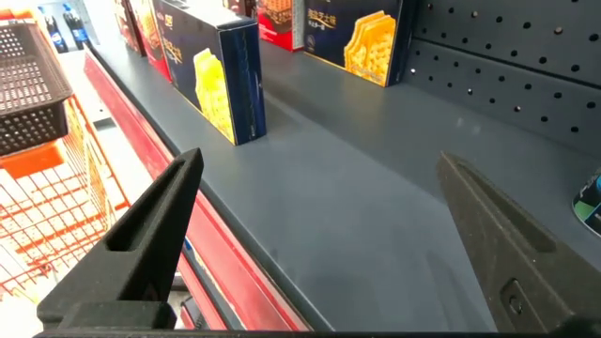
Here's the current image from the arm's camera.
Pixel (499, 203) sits 9.3 cm from the camera.
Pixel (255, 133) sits 34.7 cm from the camera.
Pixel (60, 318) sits 6.2 cm from the camera.
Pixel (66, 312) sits 6.2 cm from the camera.
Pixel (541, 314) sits 7.0 cm from the camera.
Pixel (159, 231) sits 8.5 cm from the camera.
